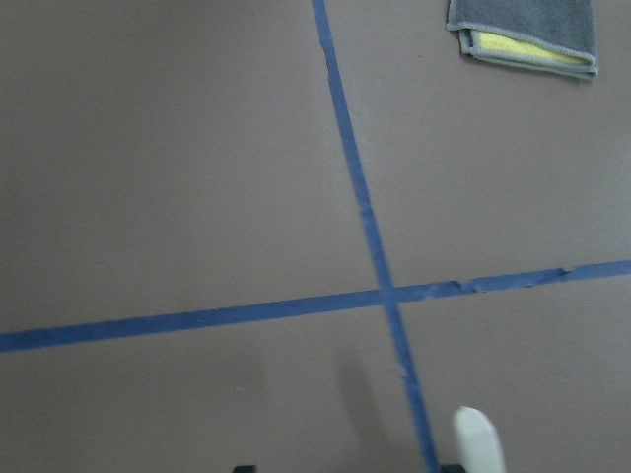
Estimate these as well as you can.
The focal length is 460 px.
### So which is further, the surface at x=207, y=67 or the surface at x=131, y=440?
The surface at x=207, y=67.

### How far from the camera would you say the surface at x=12, y=394 is? A rough figure will do.
231 millimetres.

### Which is nearer to the camera, would you say: the surface at x=503, y=92 or the surface at x=405, y=456?
The surface at x=405, y=456.

### What's the distance from my viewpoint to the surface at x=498, y=66? A rough figure will do.
370 millimetres.

